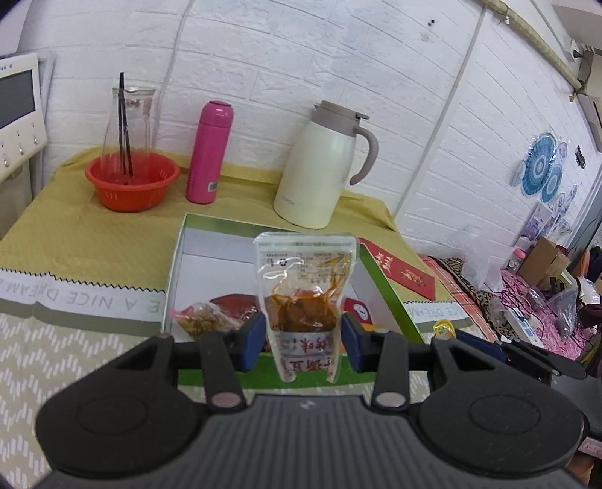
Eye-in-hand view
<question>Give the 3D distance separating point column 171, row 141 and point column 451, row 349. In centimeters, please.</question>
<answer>approx. 60.0 cm</answer>
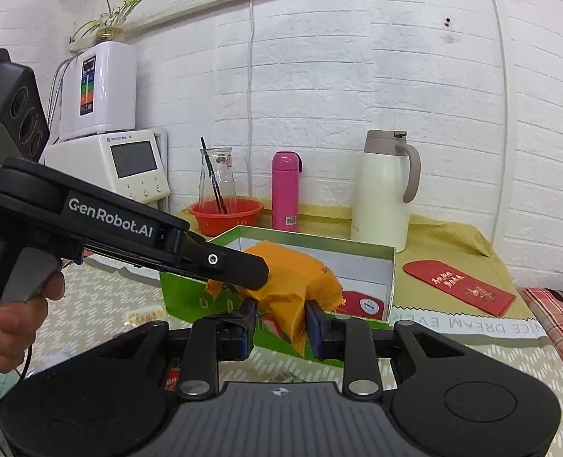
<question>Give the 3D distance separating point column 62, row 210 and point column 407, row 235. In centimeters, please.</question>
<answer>approx. 68.3 cm</answer>
